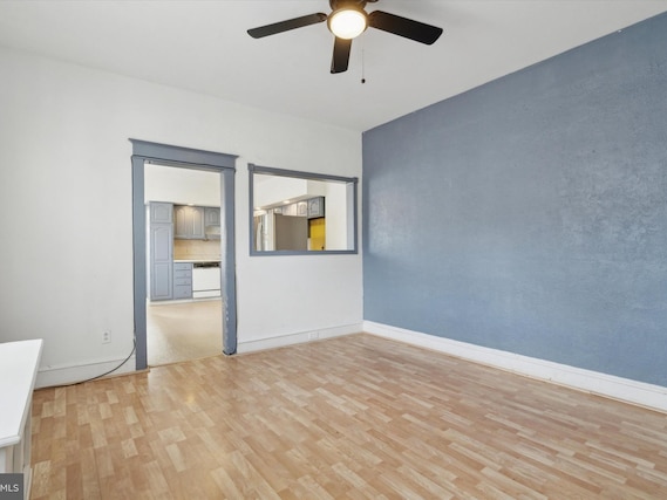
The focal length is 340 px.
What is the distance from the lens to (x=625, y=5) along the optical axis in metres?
2.56

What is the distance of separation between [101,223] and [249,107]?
2.11m

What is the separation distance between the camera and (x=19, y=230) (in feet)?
9.30

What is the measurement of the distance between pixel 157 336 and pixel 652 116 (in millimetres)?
5773

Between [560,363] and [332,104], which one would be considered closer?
[560,363]

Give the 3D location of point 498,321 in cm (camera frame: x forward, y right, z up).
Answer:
(361, 169, -74)

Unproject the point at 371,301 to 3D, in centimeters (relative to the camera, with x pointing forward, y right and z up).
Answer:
(502, 54, -75)

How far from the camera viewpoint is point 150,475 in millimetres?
1799

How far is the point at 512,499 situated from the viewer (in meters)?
1.70

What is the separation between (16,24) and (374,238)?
4.19 metres

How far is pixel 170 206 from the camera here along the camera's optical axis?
312 inches

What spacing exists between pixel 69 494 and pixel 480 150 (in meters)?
4.25

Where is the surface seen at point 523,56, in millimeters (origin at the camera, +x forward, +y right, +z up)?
(3208, 1724, 1764)

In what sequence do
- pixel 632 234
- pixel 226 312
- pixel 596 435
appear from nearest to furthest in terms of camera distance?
pixel 596 435, pixel 632 234, pixel 226 312

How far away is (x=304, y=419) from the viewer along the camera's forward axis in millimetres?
2444

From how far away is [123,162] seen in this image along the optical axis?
330cm

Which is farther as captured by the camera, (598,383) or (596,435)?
(598,383)

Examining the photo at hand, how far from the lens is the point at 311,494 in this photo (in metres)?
1.70

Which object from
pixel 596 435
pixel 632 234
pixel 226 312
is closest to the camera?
pixel 596 435

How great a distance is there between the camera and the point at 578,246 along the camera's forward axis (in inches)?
121

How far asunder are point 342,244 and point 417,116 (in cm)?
255

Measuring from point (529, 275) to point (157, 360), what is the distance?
3967mm
